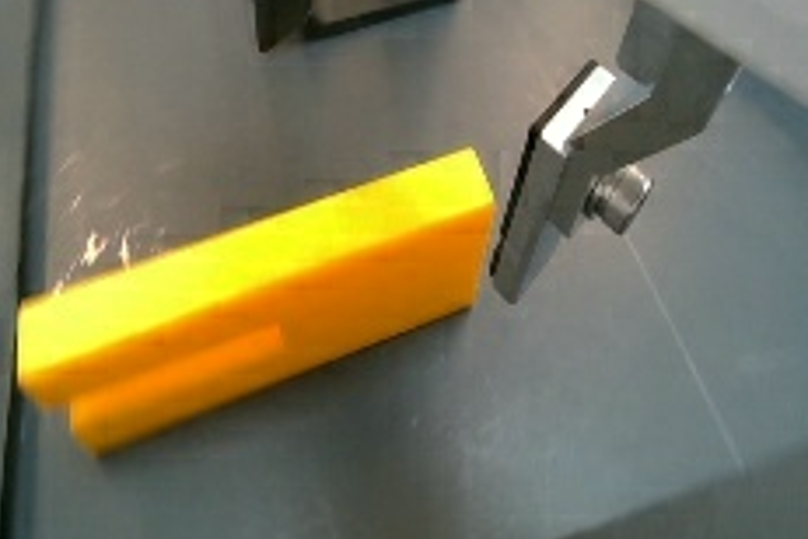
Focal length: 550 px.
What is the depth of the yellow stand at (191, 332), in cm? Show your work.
Physical size: about 14.9 cm
Edges: (26, 390), (489, 230)
Apparent size = sqrt((489 - 26)^2 + (390 - 230)^2) = 490 px
Depth = focal length * physical size / apparent size = 550 * 14.9 / 490 = 16.7 cm
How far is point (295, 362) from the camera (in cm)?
20.2
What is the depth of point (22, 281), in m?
0.23
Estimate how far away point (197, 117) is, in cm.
27.0
